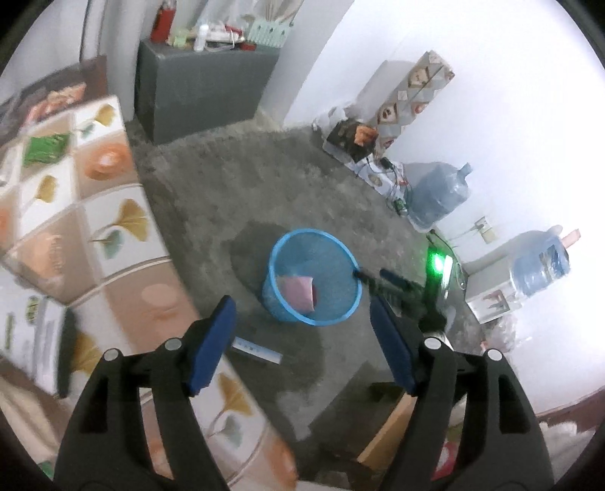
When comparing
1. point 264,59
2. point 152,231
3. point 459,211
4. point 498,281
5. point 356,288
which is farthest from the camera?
point 459,211

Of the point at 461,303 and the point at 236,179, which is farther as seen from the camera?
the point at 461,303

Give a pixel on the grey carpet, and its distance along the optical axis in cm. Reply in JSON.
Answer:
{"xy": [235, 189], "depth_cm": 83.7}

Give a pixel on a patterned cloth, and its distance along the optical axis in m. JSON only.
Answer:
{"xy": [110, 227], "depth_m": 0.161}

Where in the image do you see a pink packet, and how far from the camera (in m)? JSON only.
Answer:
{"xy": [297, 293], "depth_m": 0.649}

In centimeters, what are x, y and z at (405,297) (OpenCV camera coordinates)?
(14.3, 8.0, 30.2)

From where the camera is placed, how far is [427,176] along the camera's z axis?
3.862ft

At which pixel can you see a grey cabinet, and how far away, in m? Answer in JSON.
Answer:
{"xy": [204, 91], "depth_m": 0.707}

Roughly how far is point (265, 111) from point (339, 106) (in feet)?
1.568

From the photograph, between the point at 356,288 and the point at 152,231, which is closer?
the point at 152,231

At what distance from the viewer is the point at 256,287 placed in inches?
27.46

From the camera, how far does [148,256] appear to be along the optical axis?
0.177 m

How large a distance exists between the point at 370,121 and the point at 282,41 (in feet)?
2.217

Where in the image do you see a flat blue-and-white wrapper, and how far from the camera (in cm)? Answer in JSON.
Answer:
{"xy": [257, 349], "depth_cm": 55.0}

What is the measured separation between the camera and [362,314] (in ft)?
2.675

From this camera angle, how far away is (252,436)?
14.6 centimetres

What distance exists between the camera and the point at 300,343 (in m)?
0.668

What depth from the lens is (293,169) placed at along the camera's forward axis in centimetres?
103.1

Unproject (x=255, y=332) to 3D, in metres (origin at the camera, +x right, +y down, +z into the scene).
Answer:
(-0.143, 0.267, 0.628)

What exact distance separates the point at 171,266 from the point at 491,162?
1.478 metres

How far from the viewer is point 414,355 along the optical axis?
0.230 feet

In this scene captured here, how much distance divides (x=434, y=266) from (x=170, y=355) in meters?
0.305

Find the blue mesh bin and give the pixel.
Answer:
[342, 317]
